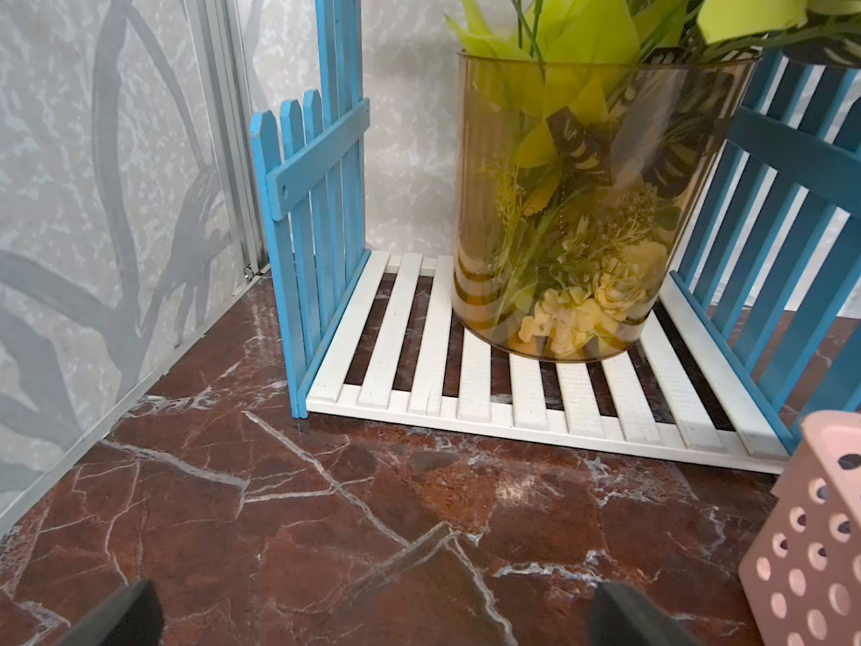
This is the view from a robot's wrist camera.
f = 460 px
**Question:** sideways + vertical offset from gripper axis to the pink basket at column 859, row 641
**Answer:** right: 14.6 cm, then down: 4.7 cm

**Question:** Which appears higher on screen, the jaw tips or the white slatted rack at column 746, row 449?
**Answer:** the white slatted rack at column 746, row 449

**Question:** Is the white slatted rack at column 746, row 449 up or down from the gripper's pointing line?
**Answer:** down

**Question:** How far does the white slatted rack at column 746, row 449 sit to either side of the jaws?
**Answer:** right: 20.5 cm

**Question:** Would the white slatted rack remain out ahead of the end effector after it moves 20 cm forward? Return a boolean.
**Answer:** false

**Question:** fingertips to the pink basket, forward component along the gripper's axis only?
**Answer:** 2.2 cm

